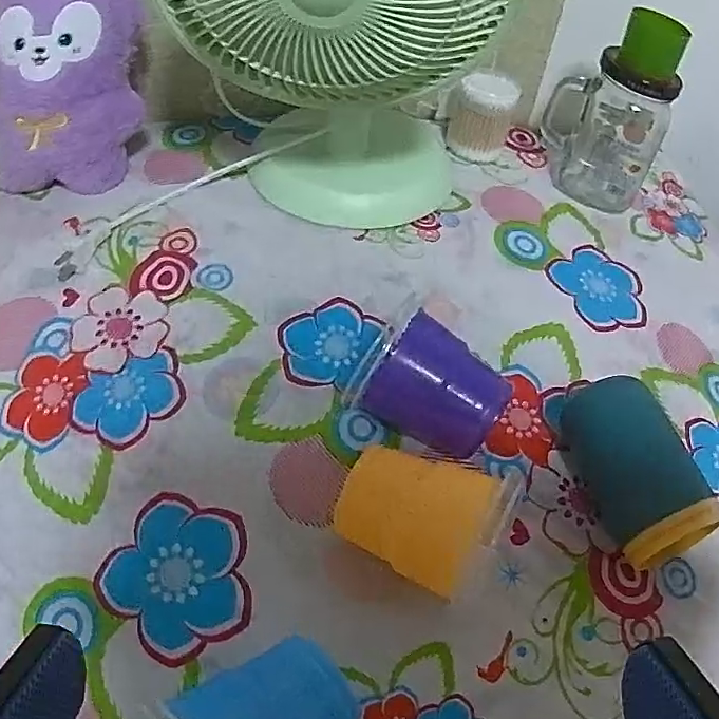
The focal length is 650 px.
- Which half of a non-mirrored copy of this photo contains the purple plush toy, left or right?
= left
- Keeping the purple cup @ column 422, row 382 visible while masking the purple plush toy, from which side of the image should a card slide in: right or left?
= left
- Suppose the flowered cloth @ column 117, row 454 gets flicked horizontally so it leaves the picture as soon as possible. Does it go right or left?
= left
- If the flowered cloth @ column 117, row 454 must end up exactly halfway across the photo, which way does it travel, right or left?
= right
